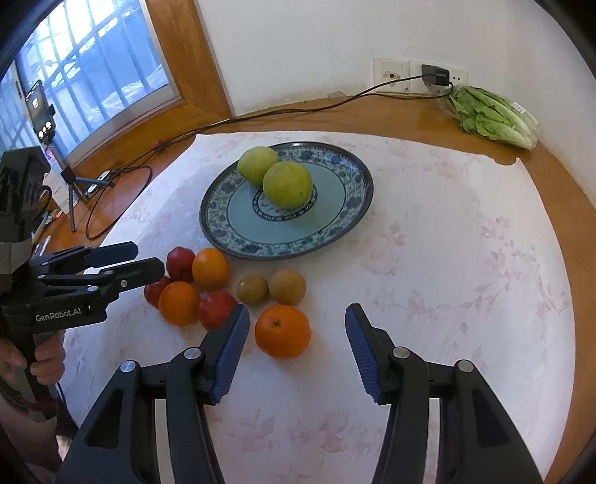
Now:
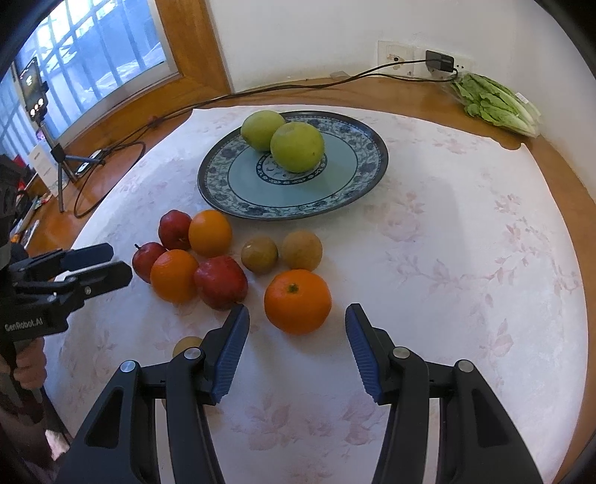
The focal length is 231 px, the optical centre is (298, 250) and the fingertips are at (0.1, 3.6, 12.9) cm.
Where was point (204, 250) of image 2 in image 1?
[205, 285]
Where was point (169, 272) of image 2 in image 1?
[176, 300]
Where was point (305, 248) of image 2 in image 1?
[289, 287]
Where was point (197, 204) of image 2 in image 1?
[199, 238]
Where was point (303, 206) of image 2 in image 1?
[292, 243]
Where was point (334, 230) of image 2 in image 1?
[319, 266]
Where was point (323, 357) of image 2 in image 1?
[304, 378]
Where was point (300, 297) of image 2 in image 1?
[282, 330]
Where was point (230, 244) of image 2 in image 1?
[227, 281]
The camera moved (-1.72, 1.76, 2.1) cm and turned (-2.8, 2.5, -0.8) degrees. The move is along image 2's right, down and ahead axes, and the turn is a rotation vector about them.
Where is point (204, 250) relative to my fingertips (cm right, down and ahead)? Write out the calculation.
Same point in image 1: (205, 285)
Lens distortion: too large to triangulate
Estimated depth ≈ 14.6 cm
Right of the camera ≈ -6.3 cm
Down from the camera ≈ 0.0 cm
Offset = (right, down, depth) − fingertips = (-6.3, 0.0, 14.6) − (0.1, 3.6, 12.9) = (-6.4, -3.6, 1.7) cm
Is that point where the fingertips would close? no
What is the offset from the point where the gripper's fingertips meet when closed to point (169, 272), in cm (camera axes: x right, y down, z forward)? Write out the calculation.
Same point in image 1: (176, 300)
Lens distortion: too large to triangulate
Estimated depth ≈ 12.6 cm
Right of the camera ≈ -8.0 cm
Down from the camera ≈ 1.4 cm
Offset = (right, down, depth) − fingertips = (-8.0, 1.4, 12.6) − (0.1, 3.6, 12.9) = (-8.1, -2.2, -0.3) cm
Is that point where the fingertips would close? no
